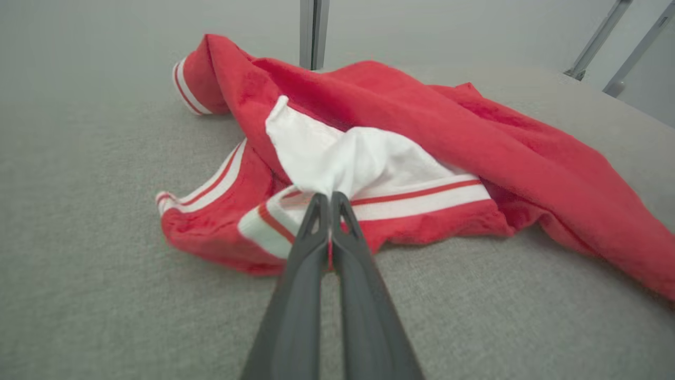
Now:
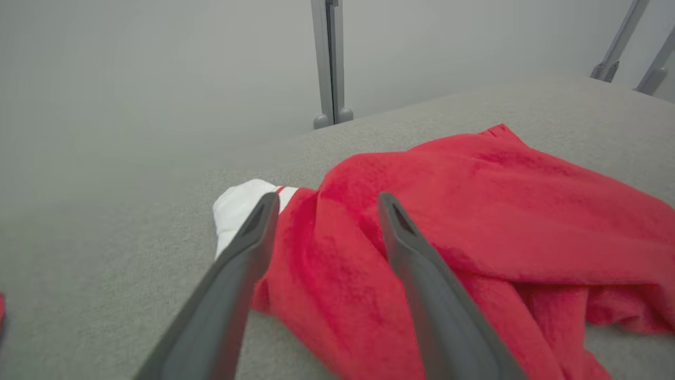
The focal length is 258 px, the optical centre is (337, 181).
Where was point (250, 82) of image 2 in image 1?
[225, 15]
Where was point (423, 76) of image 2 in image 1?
[405, 47]
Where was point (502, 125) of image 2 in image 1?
[468, 84]
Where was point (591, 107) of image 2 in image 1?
[552, 89]
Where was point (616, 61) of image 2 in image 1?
[583, 70]
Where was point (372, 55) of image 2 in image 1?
[357, 12]
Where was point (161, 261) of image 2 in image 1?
[97, 152]
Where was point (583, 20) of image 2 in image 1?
[561, 23]
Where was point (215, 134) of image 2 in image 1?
hidden
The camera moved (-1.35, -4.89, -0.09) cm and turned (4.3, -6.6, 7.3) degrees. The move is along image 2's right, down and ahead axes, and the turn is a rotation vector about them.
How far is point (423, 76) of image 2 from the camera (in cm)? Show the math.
In image 1: (405, 47)
Lens distortion: small
Without the rotation = (405, 47) rotated by (-4.3, 6.6, -7.3) degrees = (418, 57)
Disparity in y = 57 - 76 = -19 px
Pixels from centre = 57 - 181 = -124 px
Depth = (focal length × move down - pixels from centre × move ahead) / disparity = (258 × (-4.89) - (-124) × (-0.09)) / (-19) = (-1261.62 - 11.16) / (-19) = -1272.78 / (-19) = 67.0 cm
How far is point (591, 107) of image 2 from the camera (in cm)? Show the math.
In image 1: (552, 89)
Lens distortion: too large to triangulate
Depth by eye ≈ 34.2 cm
